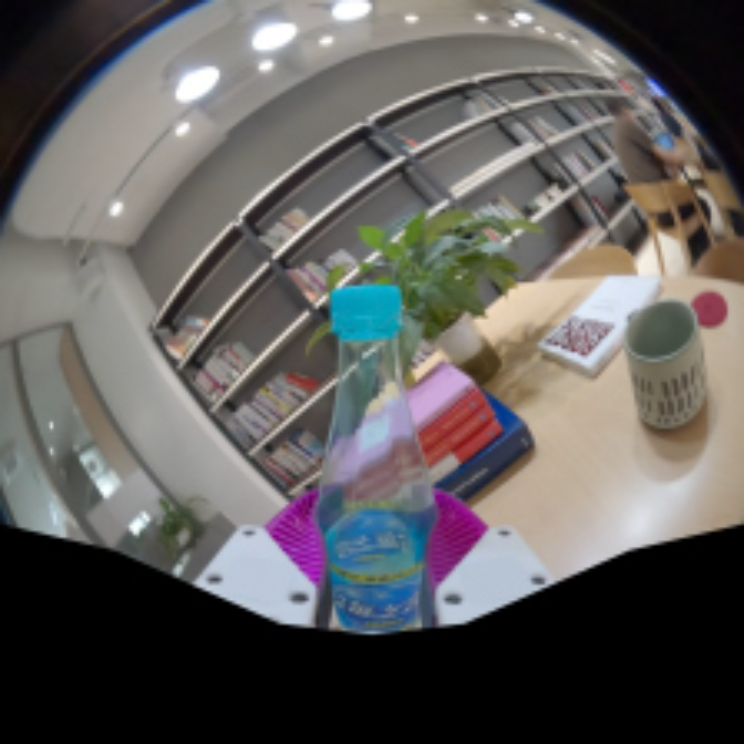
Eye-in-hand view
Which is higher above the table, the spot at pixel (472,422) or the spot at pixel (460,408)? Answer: spot at pixel (460,408)
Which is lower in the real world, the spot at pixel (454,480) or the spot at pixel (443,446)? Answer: spot at pixel (454,480)
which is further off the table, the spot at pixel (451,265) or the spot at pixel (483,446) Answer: spot at pixel (451,265)
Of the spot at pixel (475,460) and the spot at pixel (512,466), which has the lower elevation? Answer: spot at pixel (512,466)
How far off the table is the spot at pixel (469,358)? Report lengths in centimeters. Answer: 6.2
